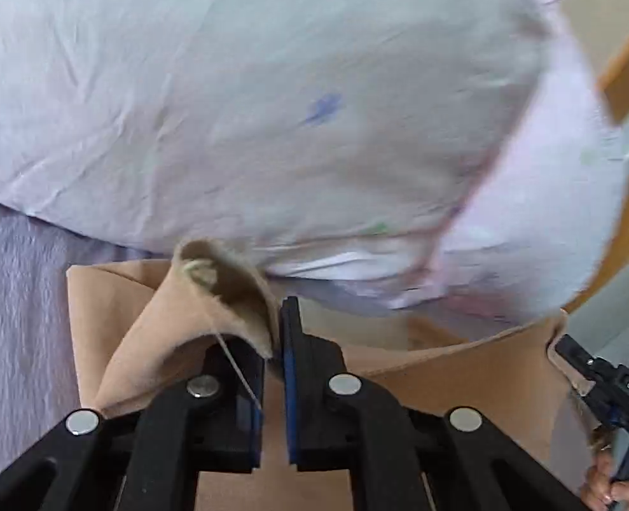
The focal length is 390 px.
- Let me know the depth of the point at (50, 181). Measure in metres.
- Roughly 0.166 metres
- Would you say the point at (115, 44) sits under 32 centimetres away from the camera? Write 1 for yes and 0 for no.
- 1
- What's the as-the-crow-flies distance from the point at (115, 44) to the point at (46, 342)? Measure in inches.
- Roughly 5.6 inches
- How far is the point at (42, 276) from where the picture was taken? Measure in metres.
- Roughly 0.171 metres
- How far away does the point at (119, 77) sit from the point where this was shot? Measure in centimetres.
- Roughly 14.2 centimetres
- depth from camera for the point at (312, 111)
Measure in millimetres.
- Roughly 198 millimetres
